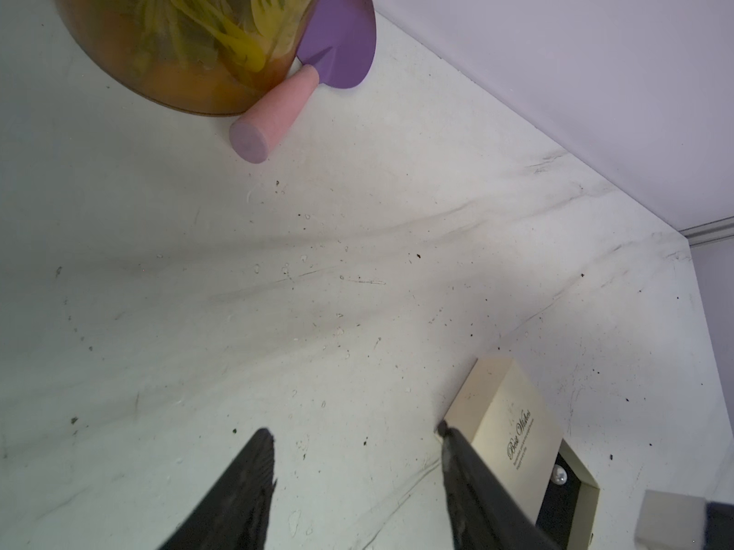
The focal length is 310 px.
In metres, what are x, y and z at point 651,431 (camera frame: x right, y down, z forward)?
(0.365, 0.189, 0.404)

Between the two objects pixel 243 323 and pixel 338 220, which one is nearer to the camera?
pixel 243 323

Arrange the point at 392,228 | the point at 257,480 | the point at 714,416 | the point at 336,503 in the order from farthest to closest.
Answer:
1. the point at 714,416
2. the point at 392,228
3. the point at 336,503
4. the point at 257,480

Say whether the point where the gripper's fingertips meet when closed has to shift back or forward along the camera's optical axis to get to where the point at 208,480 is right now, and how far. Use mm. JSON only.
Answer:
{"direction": "forward", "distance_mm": 69}

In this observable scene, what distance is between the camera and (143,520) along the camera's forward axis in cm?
14.9

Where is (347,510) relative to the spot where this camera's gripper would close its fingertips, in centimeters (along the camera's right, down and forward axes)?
(-1.1, 9.0, 10.1)

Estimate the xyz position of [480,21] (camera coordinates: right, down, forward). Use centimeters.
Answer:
(12.8, -26.8, 34.7)

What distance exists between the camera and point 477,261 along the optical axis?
1.016ft

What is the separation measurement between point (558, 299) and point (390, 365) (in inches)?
9.77

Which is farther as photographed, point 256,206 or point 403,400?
point 403,400

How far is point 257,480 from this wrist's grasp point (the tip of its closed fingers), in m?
0.034

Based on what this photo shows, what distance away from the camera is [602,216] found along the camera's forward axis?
475 mm

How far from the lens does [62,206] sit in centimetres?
15.9

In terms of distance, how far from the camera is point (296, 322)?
8.14 inches

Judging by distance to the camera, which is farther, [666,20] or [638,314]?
[638,314]

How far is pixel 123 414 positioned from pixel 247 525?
0.138 meters

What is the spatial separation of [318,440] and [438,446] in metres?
0.100

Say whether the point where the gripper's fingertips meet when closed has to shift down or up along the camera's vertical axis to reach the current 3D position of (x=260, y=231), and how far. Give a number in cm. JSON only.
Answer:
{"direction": "up", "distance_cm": 7.7}

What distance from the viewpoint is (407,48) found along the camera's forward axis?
330 mm

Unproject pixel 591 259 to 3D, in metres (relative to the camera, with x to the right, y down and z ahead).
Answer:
(0.307, -0.020, 0.428)

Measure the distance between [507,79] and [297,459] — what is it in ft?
1.529

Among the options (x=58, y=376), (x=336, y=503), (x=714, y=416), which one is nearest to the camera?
(x=58, y=376)

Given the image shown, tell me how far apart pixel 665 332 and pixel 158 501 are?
668 millimetres

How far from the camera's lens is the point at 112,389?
0.503 ft

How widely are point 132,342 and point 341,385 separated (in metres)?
0.124

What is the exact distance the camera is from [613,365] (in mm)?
394

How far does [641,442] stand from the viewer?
15.25 inches
